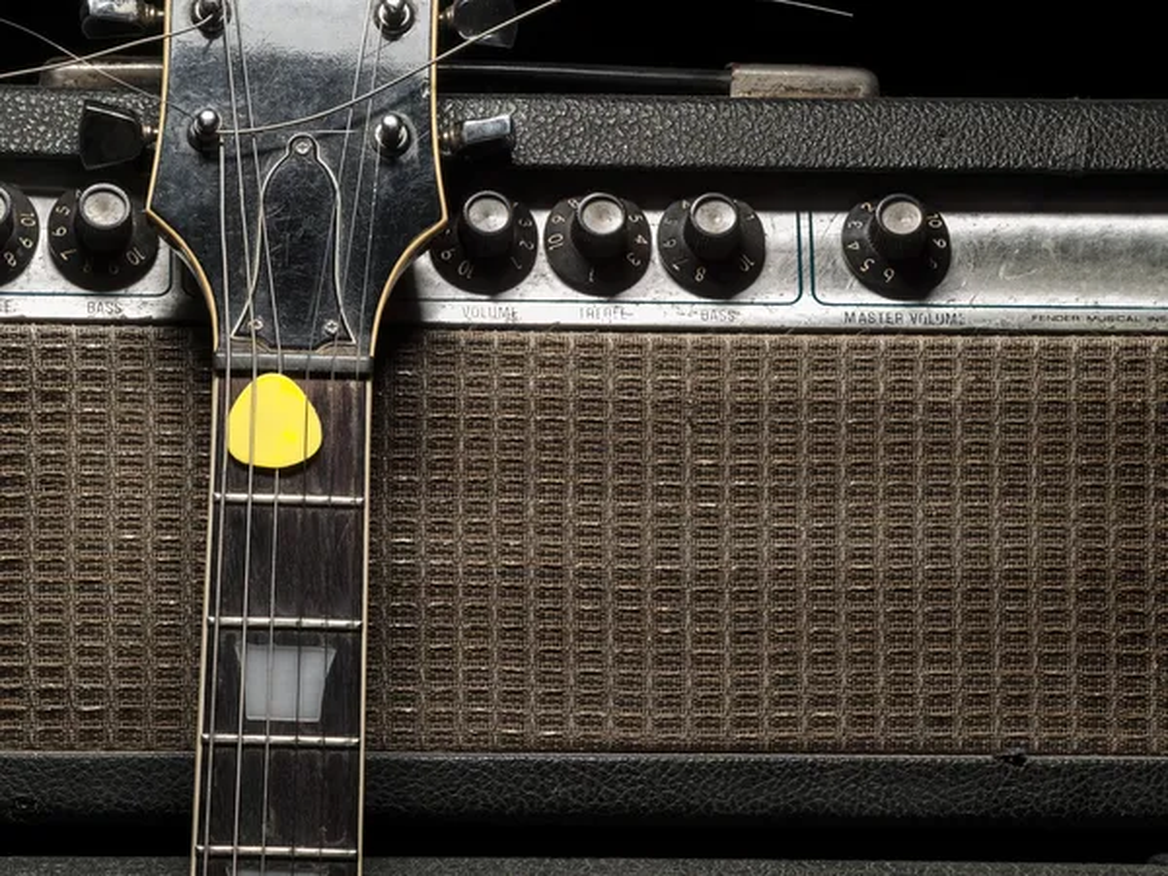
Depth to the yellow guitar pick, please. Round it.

0.69 m from the camera.

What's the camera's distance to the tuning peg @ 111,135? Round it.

Roughly 0.69 m.

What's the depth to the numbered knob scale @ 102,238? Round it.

0.71 m.

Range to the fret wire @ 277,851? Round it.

0.68 m, roughly.

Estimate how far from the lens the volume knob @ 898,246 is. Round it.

Approximately 0.72 m.

